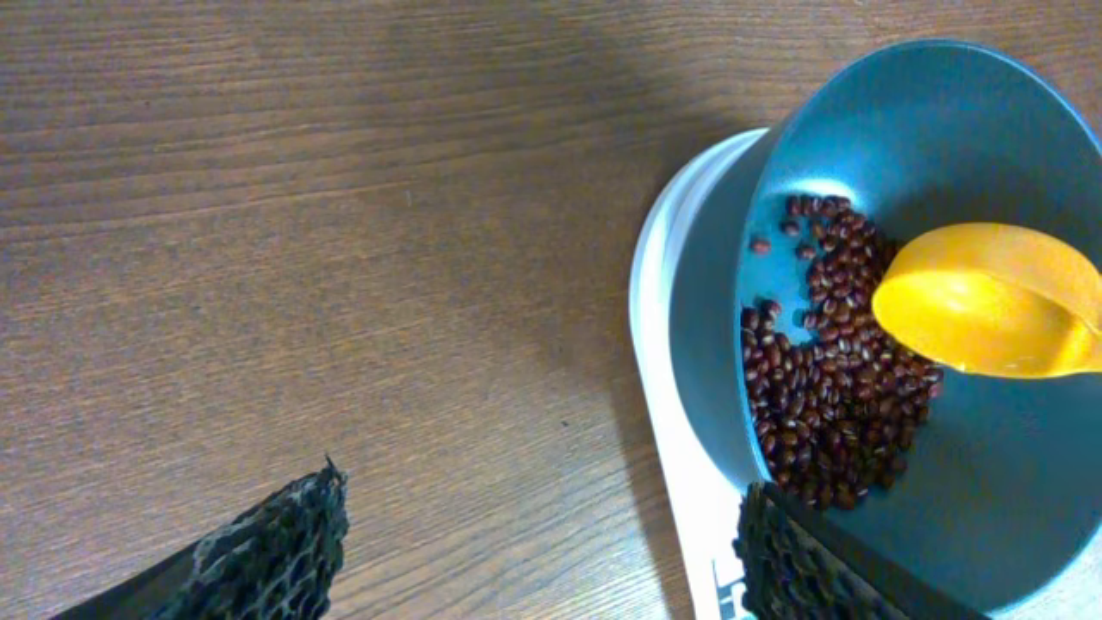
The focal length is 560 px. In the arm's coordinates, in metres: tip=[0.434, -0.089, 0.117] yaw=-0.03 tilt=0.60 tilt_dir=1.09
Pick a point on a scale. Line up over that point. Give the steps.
Scale: pixel (706, 500)
Going straight down, the gripper lands at: (454, 422)
Gap right in the picture: about 0.101 m
Gap up in the picture: about -0.031 m
Picture right, in the arm's axes = (cos(yaw), sin(yaw)) = (cos(-0.03), sin(-0.03)) = (1.000, -0.030)
Picture up, in the arm's axes = (-sin(yaw), cos(yaw)) = (0.030, 1.000)
Move = gap right * picture right + gap up * picture up = 0.101 * (1.000, -0.030) + (-0.031) * (0.030, 1.000) = (0.100, -0.034) m
Goal = tip + move = (0.434, -0.089) + (0.100, -0.034) = (0.534, -0.123) m
Length of the move = sqrt(0.100^2 + (-0.034)^2) = 0.106 m
Already lined up (within 0.02 m)? 0.106 >= 0.02, so no
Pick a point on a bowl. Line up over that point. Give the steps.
Bowl: pixel (935, 135)
Going straight down, the gripper lands at: (454, 422)
Gap right in the picture: about 0.167 m
Gap up in the picture: about 0.111 m
Picture right, in the arm's axes = (cos(yaw), sin(yaw)) = (cos(-0.03), sin(-0.03)) = (1.000, -0.030)
Picture up, in the arm's axes = (-sin(yaw), cos(yaw)) = (0.030, 1.000)
Move = gap right * picture right + gap up * picture up = 0.167 * (1.000, -0.030) + 0.111 * (0.030, 1.000) = (0.170, 0.106) m
Goal = tip + move = (0.434, -0.089) + (0.170, 0.106) = (0.604, 0.017) m
Length of the move = sqrt(0.170^2 + 0.106^2) = 0.200 m
Already lined up (within 0.02 m)? 0.200 >= 0.02, so no
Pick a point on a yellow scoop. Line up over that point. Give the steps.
Yellow scoop: pixel (989, 293)
Going straight down, the gripper lands at: (454, 422)
Gap right in the picture: about 0.173 m
Gap up in the picture: about 0.050 m
Picture right, in the arm's axes = (cos(yaw), sin(yaw)) = (cos(-0.03), sin(-0.03)) = (1.000, -0.030)
Picture up, in the arm's axes = (-sin(yaw), cos(yaw)) = (0.030, 1.000)
Move = gap right * picture right + gap up * picture up = 0.173 * (1.000, -0.030) + 0.050 * (0.030, 1.000) = (0.174, 0.045) m
Goal = tip + move = (0.434, -0.089) + (0.174, 0.045) = (0.608, -0.044) m
Length of the move = sqrt(0.174^2 + 0.045^2) = 0.180 m
Already lined up (within 0.02 m)? 0.180 >= 0.02, so no
